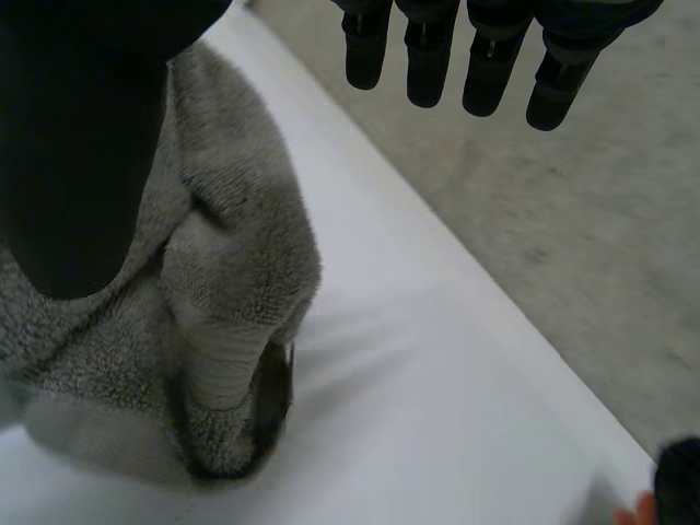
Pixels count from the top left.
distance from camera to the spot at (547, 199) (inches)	23.9
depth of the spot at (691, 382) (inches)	20.7
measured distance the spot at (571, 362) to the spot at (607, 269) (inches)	5.5
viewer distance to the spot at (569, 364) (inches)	23.8
